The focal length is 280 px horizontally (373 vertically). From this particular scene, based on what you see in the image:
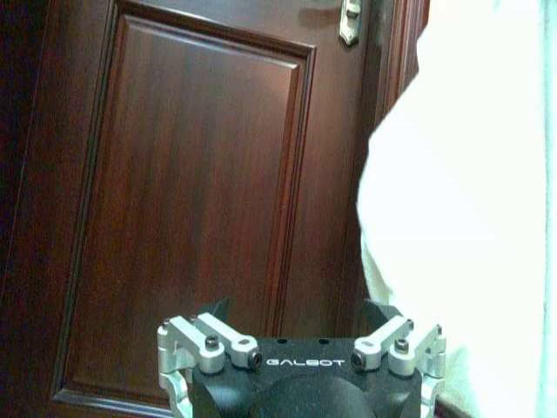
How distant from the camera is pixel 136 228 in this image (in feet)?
1.88

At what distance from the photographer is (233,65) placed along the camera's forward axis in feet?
1.99

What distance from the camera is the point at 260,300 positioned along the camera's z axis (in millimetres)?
591

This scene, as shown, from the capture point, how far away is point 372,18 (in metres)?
0.61

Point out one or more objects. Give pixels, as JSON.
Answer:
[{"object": "towel", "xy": [470, 219]}]

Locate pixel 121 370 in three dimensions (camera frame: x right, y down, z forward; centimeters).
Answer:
(-32.3, 23.8, 56.2)

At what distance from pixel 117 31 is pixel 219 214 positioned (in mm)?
358

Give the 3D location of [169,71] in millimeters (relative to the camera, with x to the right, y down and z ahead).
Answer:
(-239, -222, 592)

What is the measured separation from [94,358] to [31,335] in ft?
0.40

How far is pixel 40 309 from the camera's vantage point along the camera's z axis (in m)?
0.55

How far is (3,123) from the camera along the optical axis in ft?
1.66

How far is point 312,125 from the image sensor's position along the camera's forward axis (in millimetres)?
614

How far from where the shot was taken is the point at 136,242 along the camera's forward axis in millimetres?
572

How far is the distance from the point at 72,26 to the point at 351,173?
2.031 feet

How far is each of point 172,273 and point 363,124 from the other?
45.4cm
